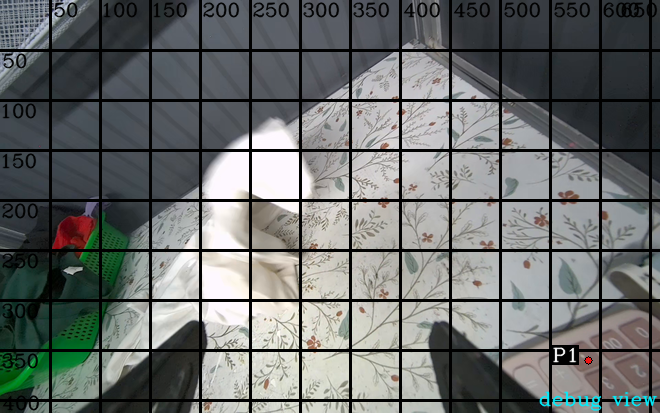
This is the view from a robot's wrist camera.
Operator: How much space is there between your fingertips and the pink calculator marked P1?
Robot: 0.239 m.
